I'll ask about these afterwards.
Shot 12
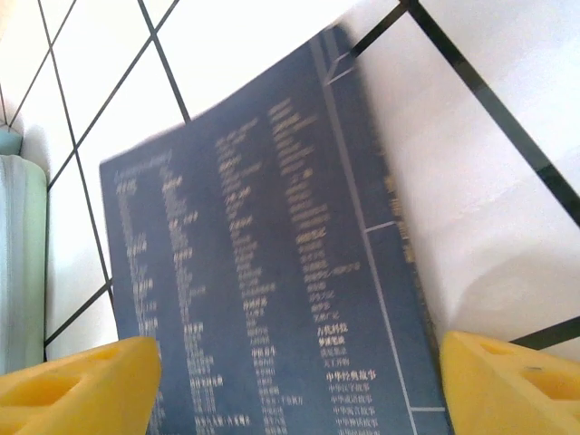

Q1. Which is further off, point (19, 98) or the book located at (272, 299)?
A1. point (19, 98)

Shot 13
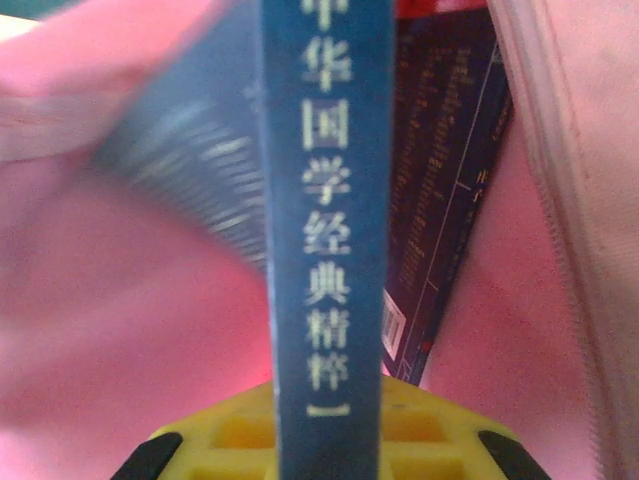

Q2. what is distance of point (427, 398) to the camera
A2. 7.3 cm

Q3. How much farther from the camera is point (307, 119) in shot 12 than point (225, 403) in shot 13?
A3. 4.9 cm

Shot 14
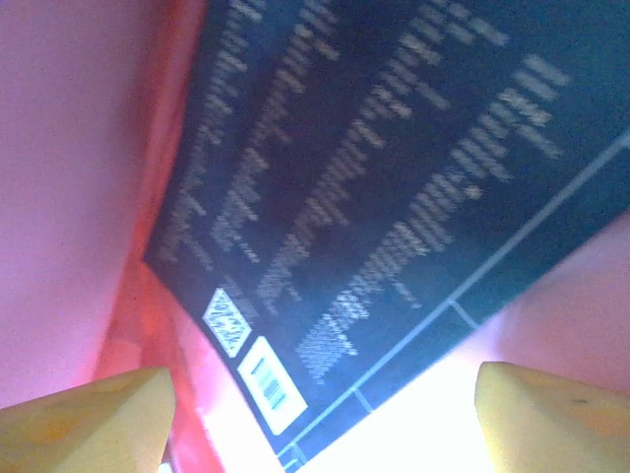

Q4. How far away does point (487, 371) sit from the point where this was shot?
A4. 8.6 cm

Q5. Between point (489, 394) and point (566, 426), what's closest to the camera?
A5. point (566, 426)

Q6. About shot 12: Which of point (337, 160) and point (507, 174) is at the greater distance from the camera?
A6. point (337, 160)

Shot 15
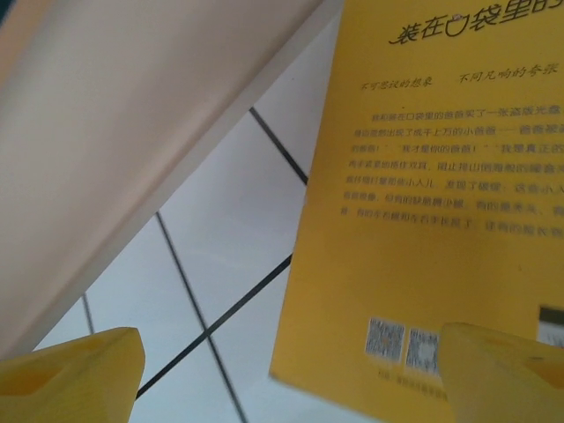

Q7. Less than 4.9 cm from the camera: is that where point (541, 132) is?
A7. no

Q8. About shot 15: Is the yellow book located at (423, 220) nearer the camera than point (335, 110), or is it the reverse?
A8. the yellow book located at (423, 220)

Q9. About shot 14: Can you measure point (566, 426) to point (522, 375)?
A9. 1.9 cm

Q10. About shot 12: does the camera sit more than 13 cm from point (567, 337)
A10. no

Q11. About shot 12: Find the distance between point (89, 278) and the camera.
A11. 21.8 cm

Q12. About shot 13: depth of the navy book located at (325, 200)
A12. 4.3 cm

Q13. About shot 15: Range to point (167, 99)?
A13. 22.8 cm

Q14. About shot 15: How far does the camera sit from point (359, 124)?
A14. 16.3 cm

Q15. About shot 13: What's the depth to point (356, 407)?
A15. 4.9 cm

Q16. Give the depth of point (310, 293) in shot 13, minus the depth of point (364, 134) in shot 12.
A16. -6.5 cm

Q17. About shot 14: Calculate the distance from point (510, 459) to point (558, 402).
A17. 1.8 cm

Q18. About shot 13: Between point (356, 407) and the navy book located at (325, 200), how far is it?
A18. 2.6 cm

